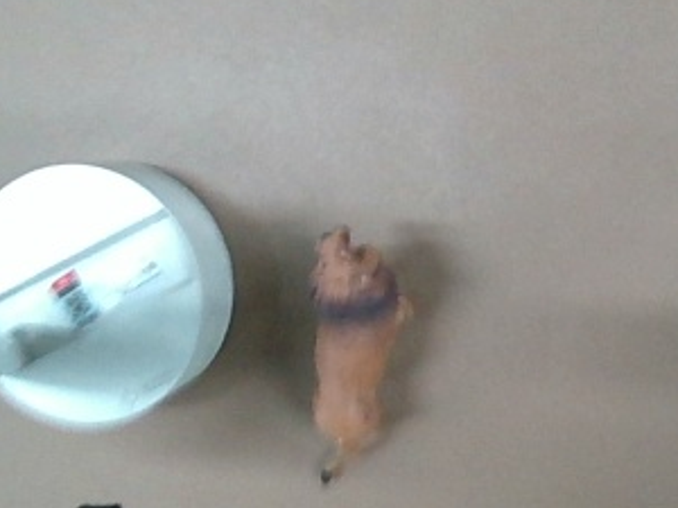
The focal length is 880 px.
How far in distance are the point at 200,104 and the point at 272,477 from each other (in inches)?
7.04

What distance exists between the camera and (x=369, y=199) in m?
0.394

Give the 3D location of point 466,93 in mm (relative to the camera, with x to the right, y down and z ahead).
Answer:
(56, -70, 376)

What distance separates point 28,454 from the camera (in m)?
0.461

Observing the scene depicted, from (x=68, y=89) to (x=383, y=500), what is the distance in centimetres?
24.3

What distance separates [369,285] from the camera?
332mm

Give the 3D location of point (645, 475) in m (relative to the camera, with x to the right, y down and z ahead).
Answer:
(0.136, 0.098, 0.378)

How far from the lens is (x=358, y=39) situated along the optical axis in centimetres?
38.5

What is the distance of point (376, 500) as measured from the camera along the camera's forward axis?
41.4cm

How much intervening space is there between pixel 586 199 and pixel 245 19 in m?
0.172

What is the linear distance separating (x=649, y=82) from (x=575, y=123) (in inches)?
1.39

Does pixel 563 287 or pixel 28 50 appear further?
pixel 28 50

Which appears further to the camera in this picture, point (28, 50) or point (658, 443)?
point (28, 50)

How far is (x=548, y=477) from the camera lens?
39.0cm

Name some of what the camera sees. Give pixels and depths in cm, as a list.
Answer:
- lion [353,351]: 34.8 cm
- white disc [98,299]: 39.3 cm

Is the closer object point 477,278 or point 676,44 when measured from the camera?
point 676,44

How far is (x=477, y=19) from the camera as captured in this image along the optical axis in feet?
1.215

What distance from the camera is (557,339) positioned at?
0.380 m
